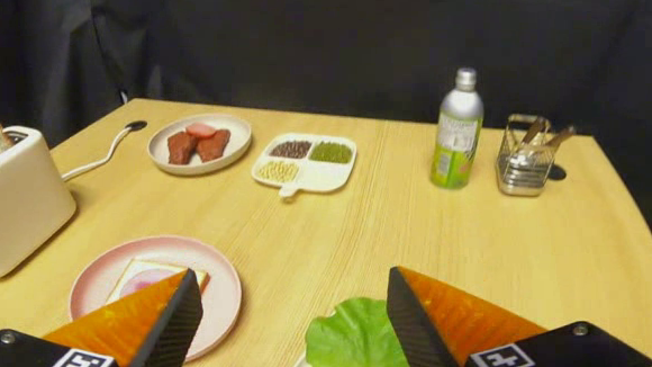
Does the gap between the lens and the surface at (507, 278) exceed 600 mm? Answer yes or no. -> No
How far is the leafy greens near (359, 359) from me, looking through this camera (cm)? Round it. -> Approximately 30 cm
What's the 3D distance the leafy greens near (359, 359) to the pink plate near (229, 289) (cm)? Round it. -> Approximately 16 cm
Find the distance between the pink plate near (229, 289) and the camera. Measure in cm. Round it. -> Approximately 38 cm
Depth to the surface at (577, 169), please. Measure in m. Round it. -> Approximately 0.54 m
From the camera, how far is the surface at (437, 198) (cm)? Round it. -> Approximately 53 cm
